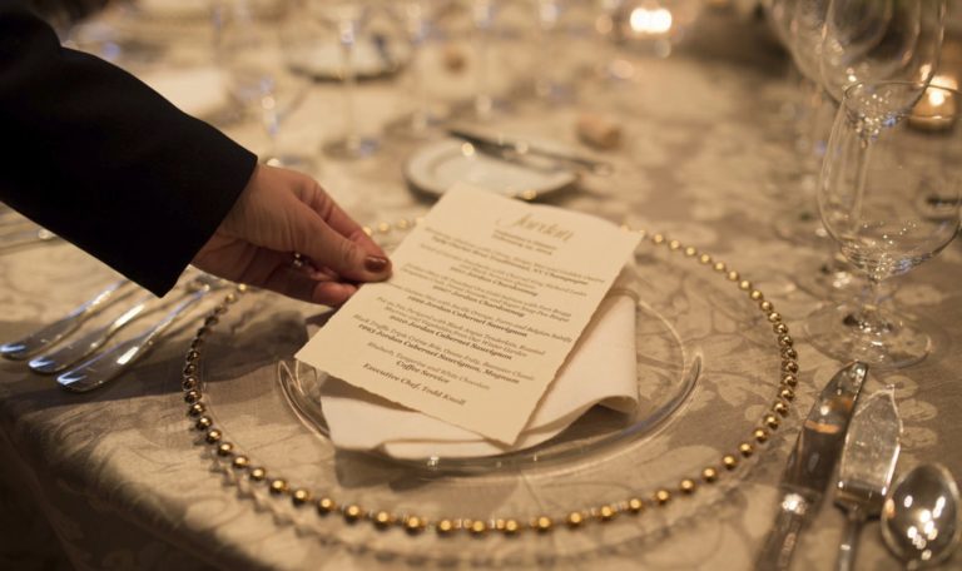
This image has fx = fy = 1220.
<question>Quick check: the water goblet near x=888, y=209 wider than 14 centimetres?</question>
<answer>no</answer>
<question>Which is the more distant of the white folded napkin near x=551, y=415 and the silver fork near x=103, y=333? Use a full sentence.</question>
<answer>Checking the white folded napkin near x=551, y=415 against the silver fork near x=103, y=333, the farther from the camera turns out to be the silver fork.</answer>
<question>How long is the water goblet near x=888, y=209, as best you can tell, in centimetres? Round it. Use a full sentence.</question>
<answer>A ruler laid along the water goblet near x=888, y=209 would read about 16 centimetres.</answer>
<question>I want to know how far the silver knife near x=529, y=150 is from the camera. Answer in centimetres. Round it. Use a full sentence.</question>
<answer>The distance between the lens and the silver knife near x=529, y=150 is 95 centimetres.</answer>
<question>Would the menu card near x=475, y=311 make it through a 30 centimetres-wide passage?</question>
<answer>yes</answer>
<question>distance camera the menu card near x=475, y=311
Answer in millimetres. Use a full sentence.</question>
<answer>The distance between the lens and the menu card near x=475, y=311 is 688 millimetres.</answer>
